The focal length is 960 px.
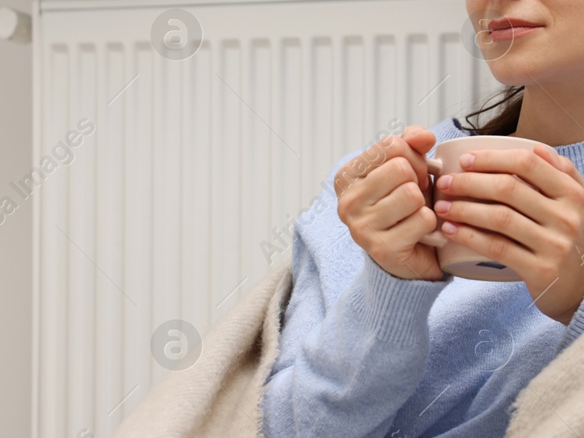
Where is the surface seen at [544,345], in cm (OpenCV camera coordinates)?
(22, 11, 84)

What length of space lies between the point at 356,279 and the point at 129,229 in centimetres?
55

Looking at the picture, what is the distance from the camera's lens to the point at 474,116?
116 centimetres

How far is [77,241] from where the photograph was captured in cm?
130

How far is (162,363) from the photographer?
1.27 m

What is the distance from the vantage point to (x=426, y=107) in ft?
3.81

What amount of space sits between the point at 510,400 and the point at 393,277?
0.59 feet

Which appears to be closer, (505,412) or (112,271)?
(505,412)

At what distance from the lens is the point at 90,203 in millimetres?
1297

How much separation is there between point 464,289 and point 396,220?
0.21 metres

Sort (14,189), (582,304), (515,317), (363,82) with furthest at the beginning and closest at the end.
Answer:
(14,189)
(363,82)
(515,317)
(582,304)

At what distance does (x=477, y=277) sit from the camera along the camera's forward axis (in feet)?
2.49

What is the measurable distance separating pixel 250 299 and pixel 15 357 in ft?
2.17

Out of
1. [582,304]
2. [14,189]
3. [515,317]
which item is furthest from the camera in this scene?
[14,189]

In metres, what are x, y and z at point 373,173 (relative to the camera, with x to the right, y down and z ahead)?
(0.06, -0.03, 0.72)

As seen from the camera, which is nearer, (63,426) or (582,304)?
(582,304)

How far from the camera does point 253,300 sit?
923 mm

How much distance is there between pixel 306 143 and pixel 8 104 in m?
0.51

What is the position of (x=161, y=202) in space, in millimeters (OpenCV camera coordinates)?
(-171, -22, 1268)

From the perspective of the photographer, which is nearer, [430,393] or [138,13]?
[430,393]

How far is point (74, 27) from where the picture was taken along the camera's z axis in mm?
1276

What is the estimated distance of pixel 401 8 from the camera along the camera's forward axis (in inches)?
45.2

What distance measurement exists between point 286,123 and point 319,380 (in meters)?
0.47
